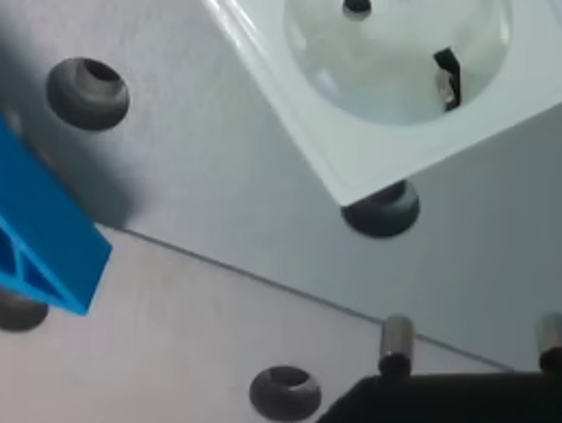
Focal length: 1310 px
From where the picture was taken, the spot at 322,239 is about 315 mm away.
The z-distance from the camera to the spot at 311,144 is 245 mm.
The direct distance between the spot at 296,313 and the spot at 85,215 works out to 54 mm.
